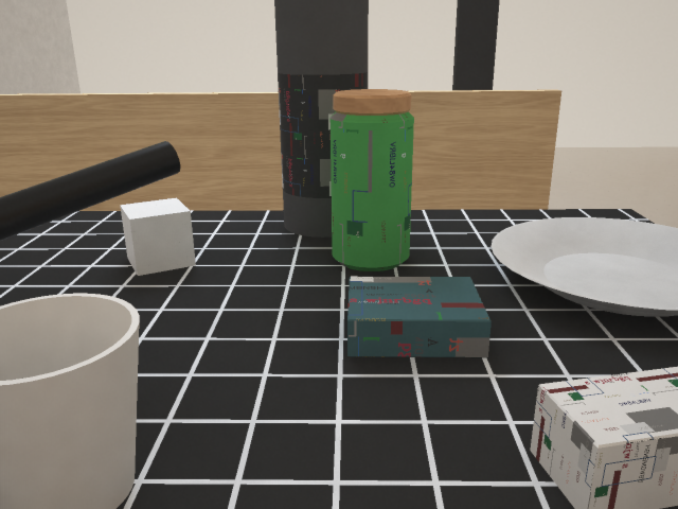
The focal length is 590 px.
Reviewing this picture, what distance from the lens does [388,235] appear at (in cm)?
48.6

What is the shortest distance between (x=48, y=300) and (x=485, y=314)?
243 mm

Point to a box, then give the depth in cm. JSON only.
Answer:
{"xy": [416, 317], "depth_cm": 36.0}

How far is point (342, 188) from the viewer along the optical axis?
0.480 metres

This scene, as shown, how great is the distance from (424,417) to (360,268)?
8.04 inches

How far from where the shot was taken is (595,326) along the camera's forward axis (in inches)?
15.90

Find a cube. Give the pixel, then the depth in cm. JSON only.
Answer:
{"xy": [158, 235], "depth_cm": 49.5}

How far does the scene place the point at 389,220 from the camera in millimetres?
481

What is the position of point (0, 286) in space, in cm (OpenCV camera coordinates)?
(-27.4, 2.6, 47.8)

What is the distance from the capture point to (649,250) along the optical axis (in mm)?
518

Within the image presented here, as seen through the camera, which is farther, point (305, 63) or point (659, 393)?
point (305, 63)

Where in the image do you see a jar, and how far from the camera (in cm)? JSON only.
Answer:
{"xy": [371, 178], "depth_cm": 46.7}

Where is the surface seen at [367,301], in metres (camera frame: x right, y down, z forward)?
(0.018, 0.031, 0.383)

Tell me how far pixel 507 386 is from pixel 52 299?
0.796 feet

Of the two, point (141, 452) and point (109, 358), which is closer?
point (109, 358)

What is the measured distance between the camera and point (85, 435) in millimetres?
223

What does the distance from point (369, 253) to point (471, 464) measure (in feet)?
0.783

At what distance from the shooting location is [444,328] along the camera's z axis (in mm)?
359

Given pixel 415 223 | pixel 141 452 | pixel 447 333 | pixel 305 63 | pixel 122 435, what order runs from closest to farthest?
pixel 122 435 < pixel 141 452 < pixel 447 333 < pixel 305 63 < pixel 415 223

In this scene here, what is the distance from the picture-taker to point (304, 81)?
21.19 inches
